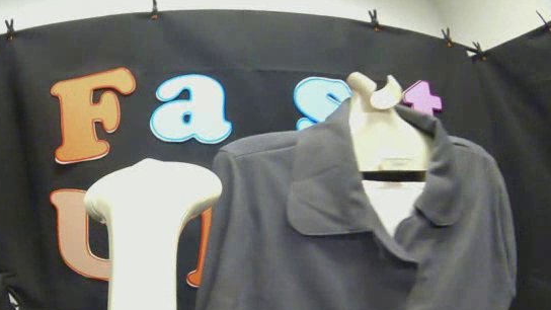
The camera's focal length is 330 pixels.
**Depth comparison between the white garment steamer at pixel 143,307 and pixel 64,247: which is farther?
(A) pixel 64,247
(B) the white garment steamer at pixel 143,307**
A

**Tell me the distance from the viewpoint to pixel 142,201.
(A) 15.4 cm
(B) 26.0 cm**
A

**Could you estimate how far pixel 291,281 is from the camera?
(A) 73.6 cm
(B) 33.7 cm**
B

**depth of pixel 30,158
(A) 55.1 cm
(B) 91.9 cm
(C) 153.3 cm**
B

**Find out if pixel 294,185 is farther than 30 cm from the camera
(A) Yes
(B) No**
A

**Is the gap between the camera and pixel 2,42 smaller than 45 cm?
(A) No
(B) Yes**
A

